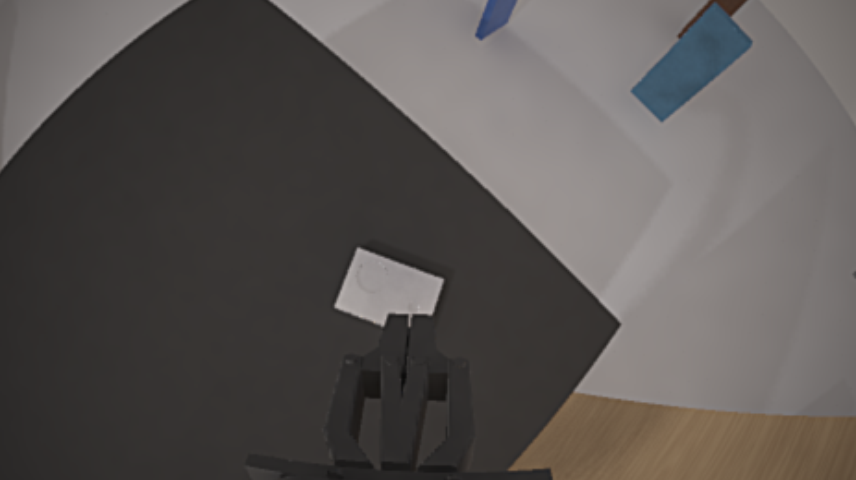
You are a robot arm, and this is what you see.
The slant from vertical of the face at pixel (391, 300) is 89°.
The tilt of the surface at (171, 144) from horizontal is 0°.
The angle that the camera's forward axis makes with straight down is 17°.
